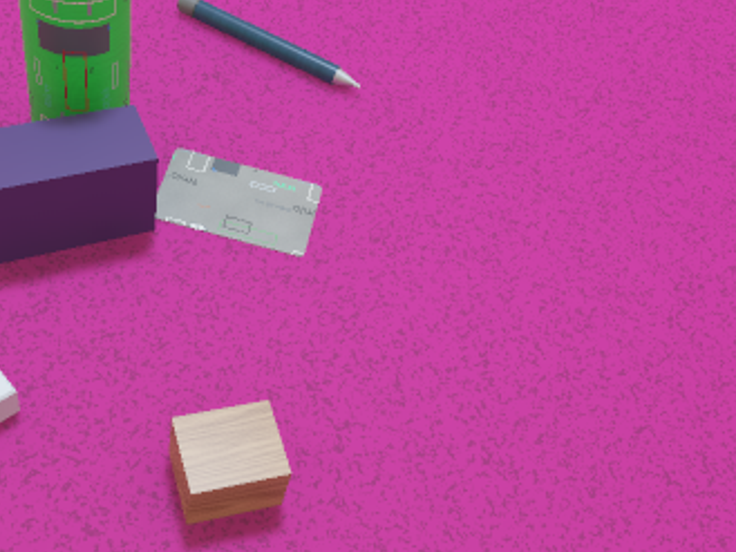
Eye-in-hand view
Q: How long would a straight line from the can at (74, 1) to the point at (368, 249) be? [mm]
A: Roughly 196 mm in a straight line.
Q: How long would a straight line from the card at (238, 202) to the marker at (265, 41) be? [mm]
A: Roughly 125 mm in a straight line.
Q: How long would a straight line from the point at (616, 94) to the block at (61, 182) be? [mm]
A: Roughly 377 mm in a straight line.
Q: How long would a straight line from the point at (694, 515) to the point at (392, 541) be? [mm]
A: Roughly 154 mm in a straight line.
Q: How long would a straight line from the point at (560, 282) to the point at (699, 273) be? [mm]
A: Roughly 88 mm in a straight line.
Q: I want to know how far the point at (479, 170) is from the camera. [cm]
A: Roughly 59.8 cm from the viewpoint.
